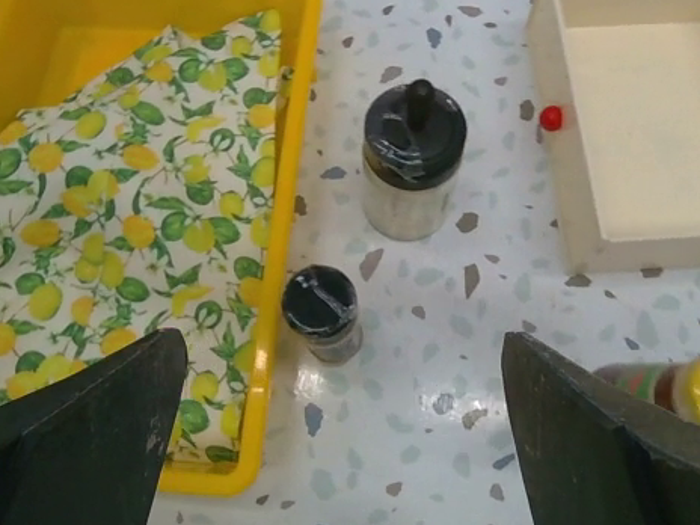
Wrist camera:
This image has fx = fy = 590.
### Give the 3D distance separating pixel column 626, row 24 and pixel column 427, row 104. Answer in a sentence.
It comes to 28.5 cm.

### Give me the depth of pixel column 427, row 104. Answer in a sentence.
It's roughly 31.7 cm from the lens.

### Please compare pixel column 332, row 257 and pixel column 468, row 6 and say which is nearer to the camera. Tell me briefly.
Going with pixel column 332, row 257.

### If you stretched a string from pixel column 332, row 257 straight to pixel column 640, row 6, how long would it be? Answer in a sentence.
They're about 32.8 cm apart.

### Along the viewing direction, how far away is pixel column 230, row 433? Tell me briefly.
37.5 cm from the camera.

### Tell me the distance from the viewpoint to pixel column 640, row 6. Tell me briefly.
46.7 cm.

